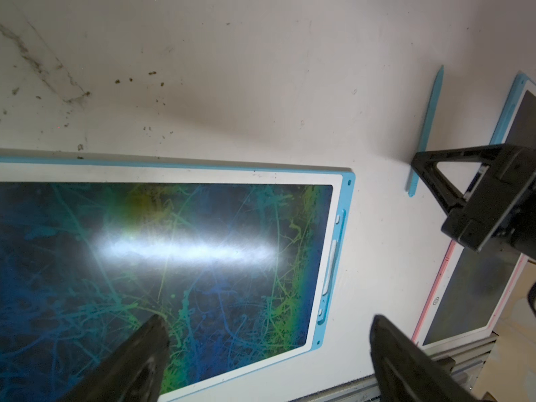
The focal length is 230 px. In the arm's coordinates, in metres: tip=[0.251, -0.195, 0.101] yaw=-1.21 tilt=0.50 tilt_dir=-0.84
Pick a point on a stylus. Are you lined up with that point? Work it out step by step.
Stylus: at (429, 114)
Going straight down, the gripper lands at: (216, 240)
Gap right in the picture ≈ 0.220 m
Gap up in the picture ≈ 0.086 m
Picture right, in the arm's axes = (cos(yaw), sin(yaw)) = (cos(-1.21), sin(-1.21)) = (0.353, -0.936)
Picture up, in the arm's axes = (-sin(yaw), cos(yaw)) = (0.936, 0.353)
Move = gap right × picture right + gap up × picture up = 0.220 × (0.353, -0.936) + 0.086 × (0.936, 0.353) = (0.158, -0.176) m
Goal = tip + move = (0.251, -0.195) + (0.158, -0.176) = (0.409, -0.371) m
Distance to move = √(0.158² + (-0.176)²) = 0.237 m
Lined up (within 0.02 m)? 0.237 ≥ 0.02, so no
